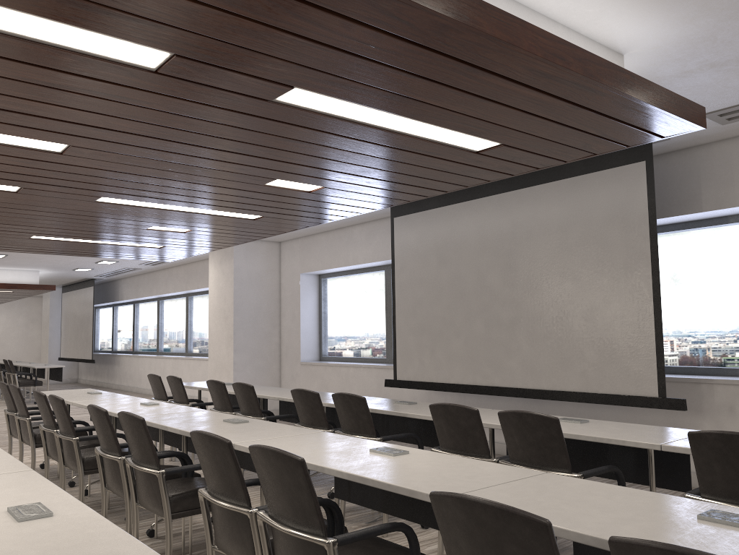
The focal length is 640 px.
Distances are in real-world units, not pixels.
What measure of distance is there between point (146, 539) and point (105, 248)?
4.68 metres

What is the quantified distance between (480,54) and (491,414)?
101 inches

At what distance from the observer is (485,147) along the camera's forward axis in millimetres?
3961

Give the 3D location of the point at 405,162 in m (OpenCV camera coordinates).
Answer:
(0.24, -0.76, 4.27)

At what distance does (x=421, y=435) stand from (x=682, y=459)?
2091mm

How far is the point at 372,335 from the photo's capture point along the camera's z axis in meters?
9.55

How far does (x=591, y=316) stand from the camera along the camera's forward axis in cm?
559

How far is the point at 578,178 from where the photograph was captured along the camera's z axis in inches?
226

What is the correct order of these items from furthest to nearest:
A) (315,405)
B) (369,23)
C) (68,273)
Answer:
(68,273) > (315,405) > (369,23)

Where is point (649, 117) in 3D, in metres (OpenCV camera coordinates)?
(1.49, -0.85, 3.41)

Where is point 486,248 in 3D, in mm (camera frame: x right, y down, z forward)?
(1199, -294, 6545)

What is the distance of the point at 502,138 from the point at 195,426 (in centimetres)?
256

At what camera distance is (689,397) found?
5533 mm

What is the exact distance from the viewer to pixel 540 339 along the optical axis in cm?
599

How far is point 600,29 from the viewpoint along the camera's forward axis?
3.40 meters

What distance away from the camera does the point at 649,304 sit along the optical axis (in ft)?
17.0

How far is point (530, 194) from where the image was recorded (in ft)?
20.2

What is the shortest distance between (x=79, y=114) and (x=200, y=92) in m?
0.74

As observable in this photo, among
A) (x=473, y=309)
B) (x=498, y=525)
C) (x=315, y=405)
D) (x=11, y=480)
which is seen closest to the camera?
(x=498, y=525)

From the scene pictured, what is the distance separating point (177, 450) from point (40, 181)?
4.08m

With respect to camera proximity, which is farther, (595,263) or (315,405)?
(595,263)

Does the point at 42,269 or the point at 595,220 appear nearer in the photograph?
the point at 595,220

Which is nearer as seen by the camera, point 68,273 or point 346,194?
point 346,194
